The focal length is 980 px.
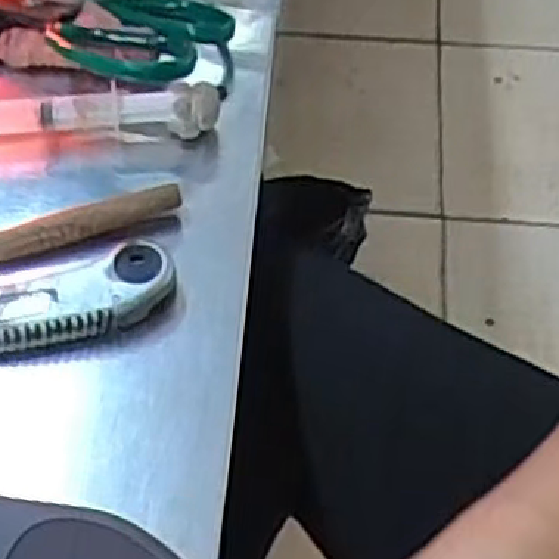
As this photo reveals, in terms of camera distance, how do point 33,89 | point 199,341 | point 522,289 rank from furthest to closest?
point 522,289, point 33,89, point 199,341

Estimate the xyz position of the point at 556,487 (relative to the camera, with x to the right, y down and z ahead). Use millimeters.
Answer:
(88, 67, 316)

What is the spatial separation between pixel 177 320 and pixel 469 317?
3.408ft

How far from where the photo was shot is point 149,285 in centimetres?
45.8

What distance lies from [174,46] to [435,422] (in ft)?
0.866

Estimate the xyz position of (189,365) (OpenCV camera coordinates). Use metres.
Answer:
(-0.043, 0.041, 0.462)

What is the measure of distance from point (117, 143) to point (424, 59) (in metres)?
1.350

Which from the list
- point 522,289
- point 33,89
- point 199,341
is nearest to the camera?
point 199,341

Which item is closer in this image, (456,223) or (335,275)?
(335,275)

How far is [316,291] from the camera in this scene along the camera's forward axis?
578mm

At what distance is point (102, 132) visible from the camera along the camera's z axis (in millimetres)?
534

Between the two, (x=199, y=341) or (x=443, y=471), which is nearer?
(x=199, y=341)

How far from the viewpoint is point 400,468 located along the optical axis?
1.951 feet

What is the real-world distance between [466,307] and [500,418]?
2.987 feet

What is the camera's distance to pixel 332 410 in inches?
23.13

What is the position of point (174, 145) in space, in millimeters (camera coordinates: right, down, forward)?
(-58, -75, 543)

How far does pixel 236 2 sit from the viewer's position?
0.617 m

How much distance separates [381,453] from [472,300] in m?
0.916

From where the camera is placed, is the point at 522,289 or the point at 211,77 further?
the point at 522,289

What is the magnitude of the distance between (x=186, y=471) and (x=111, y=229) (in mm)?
136

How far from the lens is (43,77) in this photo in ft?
1.866

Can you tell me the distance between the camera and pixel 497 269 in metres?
1.513

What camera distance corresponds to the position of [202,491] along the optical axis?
42.1cm
